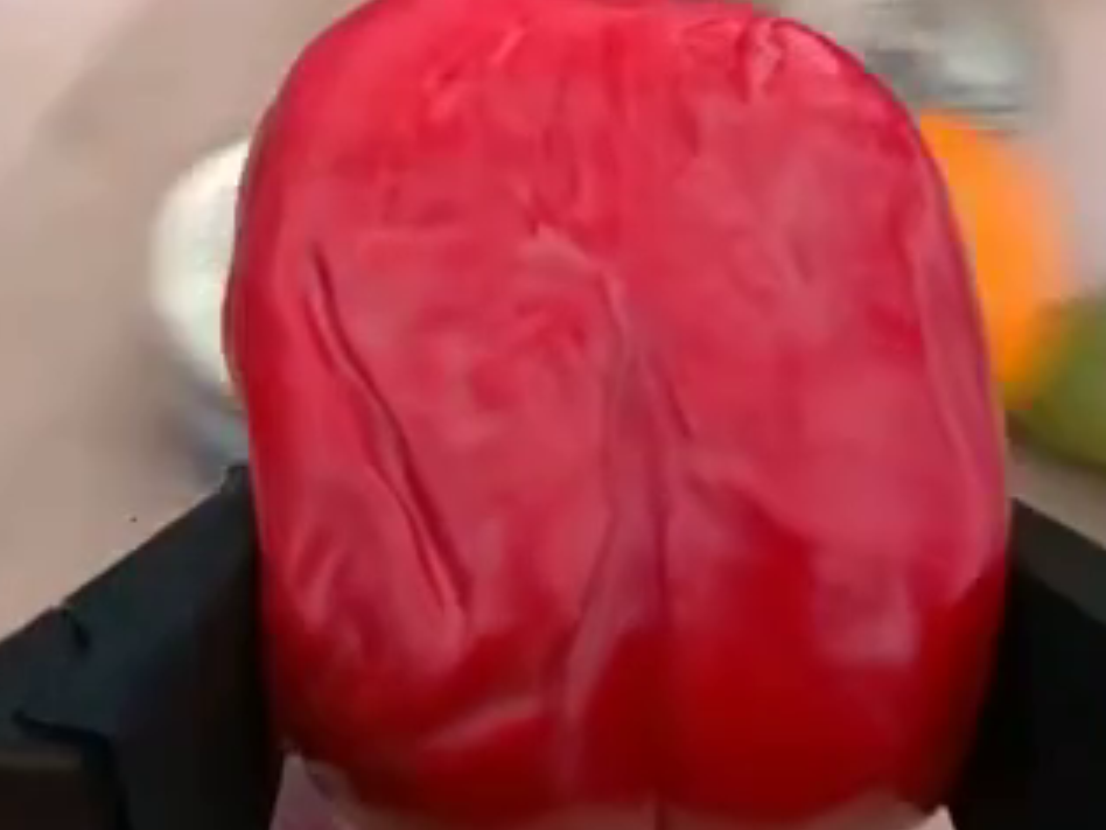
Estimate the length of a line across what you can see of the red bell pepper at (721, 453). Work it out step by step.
Real size: about 5.8 cm
Edge pixels: (250, 453), (1002, 453)
Size in pixels = 1002 - 250 = 752 px
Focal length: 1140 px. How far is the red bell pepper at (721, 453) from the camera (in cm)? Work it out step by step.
Depth = focal length * real size / size in pixels = 1140 * 5.8 / 752 = 8.8 cm
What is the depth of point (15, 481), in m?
0.230
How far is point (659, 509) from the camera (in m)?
0.082
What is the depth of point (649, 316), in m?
0.086
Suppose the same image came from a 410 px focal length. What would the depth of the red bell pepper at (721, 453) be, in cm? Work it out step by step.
Depth = focal length * real size / size in pixels = 410 * 5.8 / 752 = 3.2 cm
